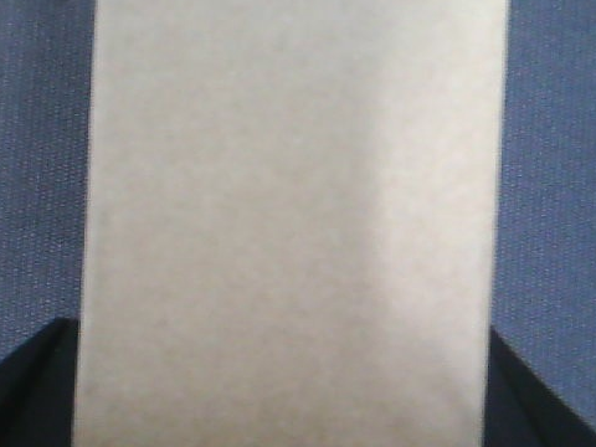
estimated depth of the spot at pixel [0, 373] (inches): 3.4
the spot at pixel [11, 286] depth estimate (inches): 8.7
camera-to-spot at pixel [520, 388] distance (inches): 3.6
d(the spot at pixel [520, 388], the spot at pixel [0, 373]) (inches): 2.9
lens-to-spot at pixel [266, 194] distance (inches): 2.9
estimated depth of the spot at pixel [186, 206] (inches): 2.9
